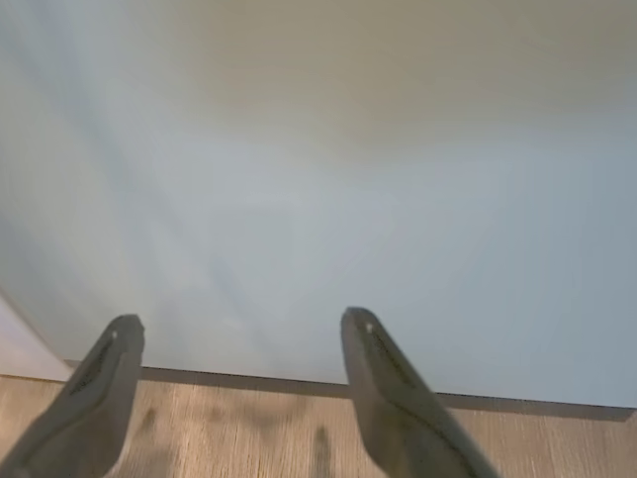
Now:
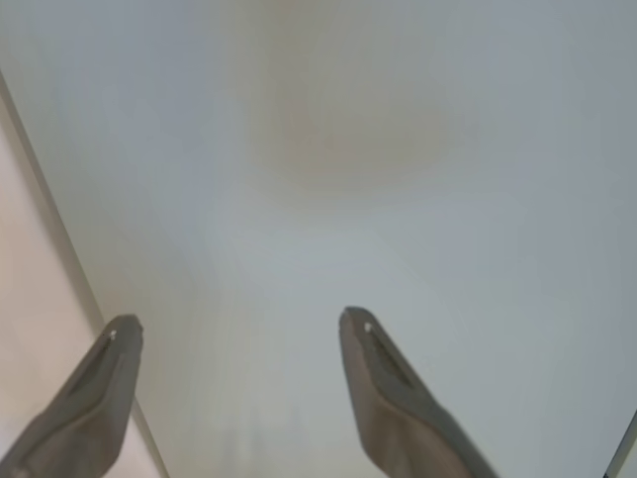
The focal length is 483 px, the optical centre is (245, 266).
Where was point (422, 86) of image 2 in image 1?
out of view
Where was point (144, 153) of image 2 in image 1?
out of view
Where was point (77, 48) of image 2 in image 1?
out of view
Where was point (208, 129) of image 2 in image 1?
out of view
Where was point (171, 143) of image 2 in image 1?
out of view
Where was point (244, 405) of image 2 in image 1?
[138, 232]
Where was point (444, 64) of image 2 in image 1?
out of view
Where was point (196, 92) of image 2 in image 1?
out of view
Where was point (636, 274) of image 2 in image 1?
out of view
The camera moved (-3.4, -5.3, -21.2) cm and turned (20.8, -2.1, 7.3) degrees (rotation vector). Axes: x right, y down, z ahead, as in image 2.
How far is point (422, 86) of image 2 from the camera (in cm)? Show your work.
In image 1: out of view, so can't triangulate
Depth ≈ 25.1 cm
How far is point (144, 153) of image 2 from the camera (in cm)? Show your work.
In image 1: out of view, so can't triangulate
Depth ≈ 27.9 cm
